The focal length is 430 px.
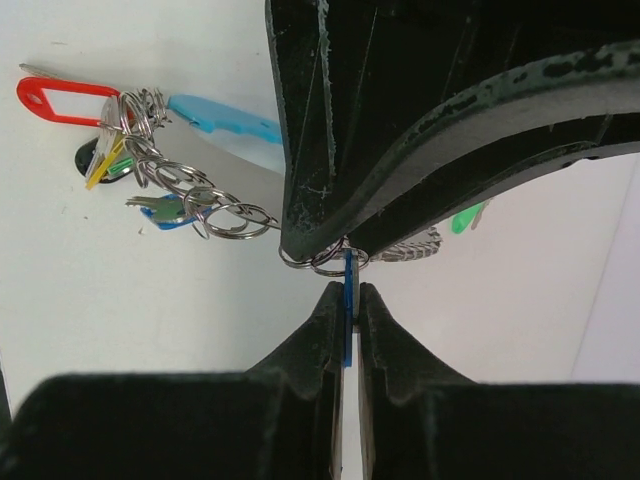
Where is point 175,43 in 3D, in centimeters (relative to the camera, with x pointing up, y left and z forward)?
(9.9, 7.2, 22.3)

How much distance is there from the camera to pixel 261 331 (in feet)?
1.020

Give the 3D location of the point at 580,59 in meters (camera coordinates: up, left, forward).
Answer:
(0.022, -0.032, 0.049)

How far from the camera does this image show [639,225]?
0.558m

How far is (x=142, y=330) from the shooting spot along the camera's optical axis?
264mm

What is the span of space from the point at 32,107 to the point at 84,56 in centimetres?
3.2

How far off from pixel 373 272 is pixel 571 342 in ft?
1.500

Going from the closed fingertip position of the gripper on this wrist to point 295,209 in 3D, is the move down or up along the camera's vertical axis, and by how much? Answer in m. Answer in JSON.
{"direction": "up", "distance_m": 0.026}

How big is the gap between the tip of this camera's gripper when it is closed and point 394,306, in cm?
24.0

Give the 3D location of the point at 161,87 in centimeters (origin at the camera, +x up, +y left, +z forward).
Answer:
(7.8, 8.0, 22.6)

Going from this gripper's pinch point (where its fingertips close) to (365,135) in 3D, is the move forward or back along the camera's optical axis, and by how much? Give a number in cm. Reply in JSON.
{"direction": "back", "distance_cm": 4.8}

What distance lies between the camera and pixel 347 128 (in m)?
0.105

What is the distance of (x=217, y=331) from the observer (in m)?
0.291

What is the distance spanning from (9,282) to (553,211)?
1.620 feet

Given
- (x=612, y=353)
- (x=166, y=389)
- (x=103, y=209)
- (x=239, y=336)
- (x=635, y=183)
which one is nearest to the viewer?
(x=166, y=389)

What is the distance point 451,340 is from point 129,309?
0.319 metres

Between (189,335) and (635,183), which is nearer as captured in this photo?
(189,335)

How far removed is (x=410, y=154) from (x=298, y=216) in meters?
0.052

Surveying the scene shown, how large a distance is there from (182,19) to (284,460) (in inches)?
9.28

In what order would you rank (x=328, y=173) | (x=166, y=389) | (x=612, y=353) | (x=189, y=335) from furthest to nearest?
(x=612, y=353) → (x=189, y=335) → (x=328, y=173) → (x=166, y=389)

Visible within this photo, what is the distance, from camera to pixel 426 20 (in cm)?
8.0

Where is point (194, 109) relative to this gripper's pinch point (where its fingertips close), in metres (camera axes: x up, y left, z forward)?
(0.086, 0.077, 0.084)

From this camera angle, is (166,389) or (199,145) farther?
(199,145)

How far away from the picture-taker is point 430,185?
0.118 metres

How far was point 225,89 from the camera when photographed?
243 millimetres

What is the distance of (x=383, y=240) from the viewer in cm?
13.4

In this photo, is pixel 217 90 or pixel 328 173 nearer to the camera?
pixel 328 173
